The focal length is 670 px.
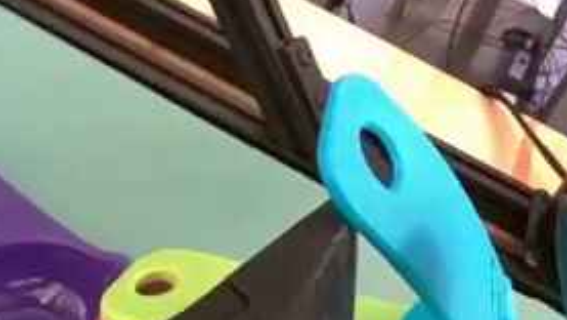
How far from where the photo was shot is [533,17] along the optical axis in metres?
2.34

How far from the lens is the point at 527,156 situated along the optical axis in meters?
0.40

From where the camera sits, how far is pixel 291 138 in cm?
30.3

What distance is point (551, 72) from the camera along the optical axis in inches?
86.70

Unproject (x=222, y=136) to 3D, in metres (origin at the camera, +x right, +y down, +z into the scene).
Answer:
(-0.026, -0.011, 0.316)

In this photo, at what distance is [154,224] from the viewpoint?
270 millimetres

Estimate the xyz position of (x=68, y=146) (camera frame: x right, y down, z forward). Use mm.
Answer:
(-84, -6, 290)

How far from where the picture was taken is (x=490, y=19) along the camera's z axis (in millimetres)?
2327

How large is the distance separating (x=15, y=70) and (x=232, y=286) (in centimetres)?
26.6

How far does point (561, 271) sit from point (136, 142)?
0.748 ft

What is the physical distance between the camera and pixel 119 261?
0.758 feet

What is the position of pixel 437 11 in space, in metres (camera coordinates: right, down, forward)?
(0.552, -0.533, 2.335)

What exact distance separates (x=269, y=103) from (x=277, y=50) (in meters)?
0.03

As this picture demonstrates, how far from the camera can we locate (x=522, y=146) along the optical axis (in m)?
0.41

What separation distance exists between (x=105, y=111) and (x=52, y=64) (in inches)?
1.43

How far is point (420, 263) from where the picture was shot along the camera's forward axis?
0.11 meters

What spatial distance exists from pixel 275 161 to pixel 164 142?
0.05 m

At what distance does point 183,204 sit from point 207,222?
0.01m
